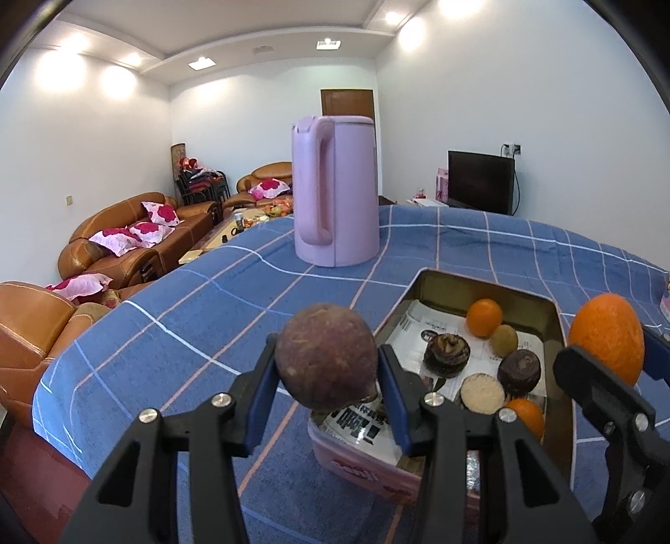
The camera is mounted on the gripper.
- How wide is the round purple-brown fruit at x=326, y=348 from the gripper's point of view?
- Maybe 1.6 inches.
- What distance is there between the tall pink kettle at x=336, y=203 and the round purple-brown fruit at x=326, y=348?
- ~10.6 inches
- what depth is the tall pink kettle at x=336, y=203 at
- 12.8 inches.
